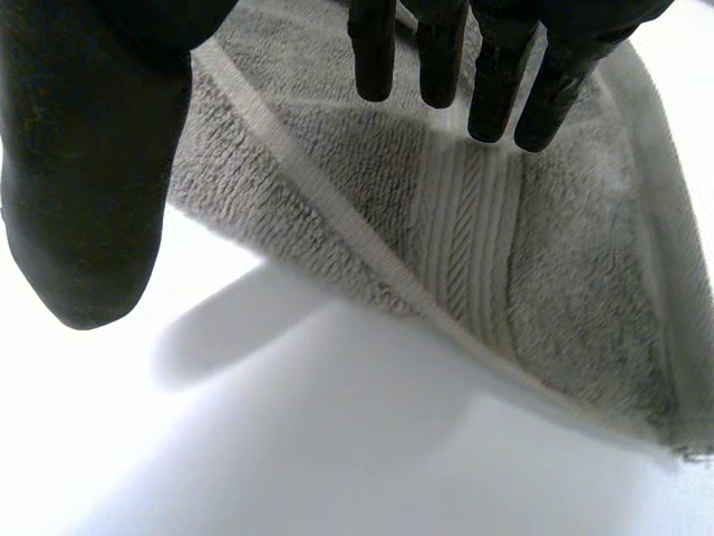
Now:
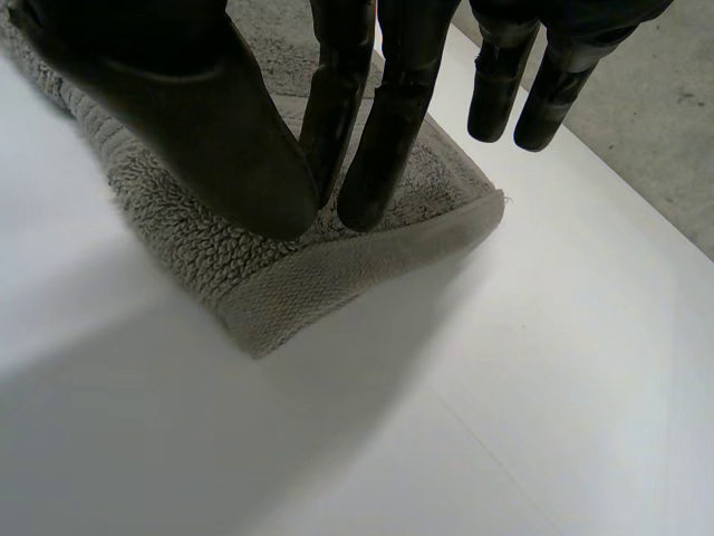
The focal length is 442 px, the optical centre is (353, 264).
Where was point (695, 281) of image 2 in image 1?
out of view
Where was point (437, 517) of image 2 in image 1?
out of view
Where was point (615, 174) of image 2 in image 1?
out of view
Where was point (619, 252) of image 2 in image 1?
out of view
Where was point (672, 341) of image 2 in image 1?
out of view
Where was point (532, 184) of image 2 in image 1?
out of view
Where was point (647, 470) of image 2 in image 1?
out of view
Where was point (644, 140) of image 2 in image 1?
out of view
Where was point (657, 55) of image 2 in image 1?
out of view
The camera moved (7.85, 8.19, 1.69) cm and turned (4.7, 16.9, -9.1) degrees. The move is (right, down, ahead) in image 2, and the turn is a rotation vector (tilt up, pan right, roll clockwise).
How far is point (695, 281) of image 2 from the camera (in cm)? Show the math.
Match in image 1: out of view, so can't triangulate
Estimated depth ≈ 46.4 cm
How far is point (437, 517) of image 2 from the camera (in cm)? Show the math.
Match in image 1: out of view, so can't triangulate
Estimated depth ≈ 19.4 cm
